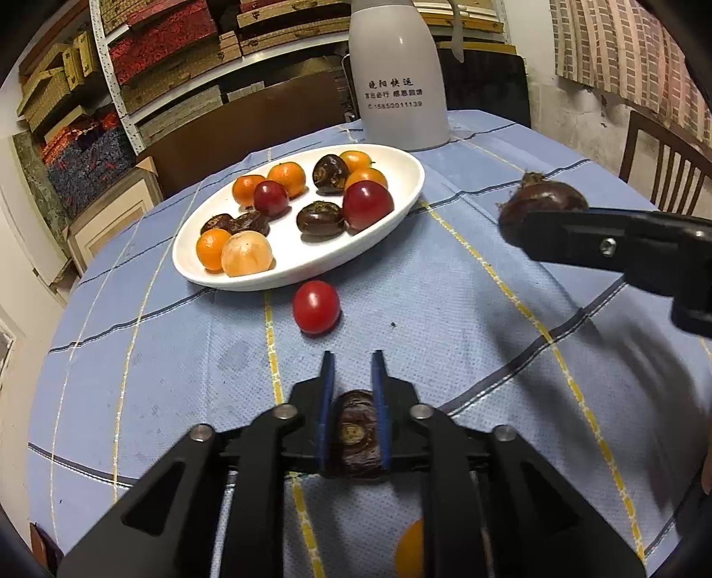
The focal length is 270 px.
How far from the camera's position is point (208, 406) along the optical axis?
14.5cm

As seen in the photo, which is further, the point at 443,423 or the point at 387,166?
the point at 387,166

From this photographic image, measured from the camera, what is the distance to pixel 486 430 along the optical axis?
108 mm

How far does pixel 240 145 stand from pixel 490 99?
4.225ft

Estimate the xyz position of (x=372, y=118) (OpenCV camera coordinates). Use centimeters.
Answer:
(3.0, -25.8, 34.4)

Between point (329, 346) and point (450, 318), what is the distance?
7.5 centimetres

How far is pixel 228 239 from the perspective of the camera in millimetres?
212

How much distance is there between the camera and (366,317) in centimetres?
17.0

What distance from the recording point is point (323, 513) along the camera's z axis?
96 millimetres

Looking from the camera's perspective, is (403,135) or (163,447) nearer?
(163,447)

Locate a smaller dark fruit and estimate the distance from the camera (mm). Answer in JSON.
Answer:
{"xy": [356, 433], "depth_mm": 97}

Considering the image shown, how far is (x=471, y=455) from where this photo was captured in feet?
0.205

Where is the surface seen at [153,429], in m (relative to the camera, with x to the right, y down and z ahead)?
(-0.140, 0.097, 0.137)

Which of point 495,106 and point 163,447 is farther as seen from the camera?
point 495,106

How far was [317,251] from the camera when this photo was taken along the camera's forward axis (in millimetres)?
215

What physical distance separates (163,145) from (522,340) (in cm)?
126.3

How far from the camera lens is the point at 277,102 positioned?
0.862 m

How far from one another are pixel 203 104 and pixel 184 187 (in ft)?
1.216
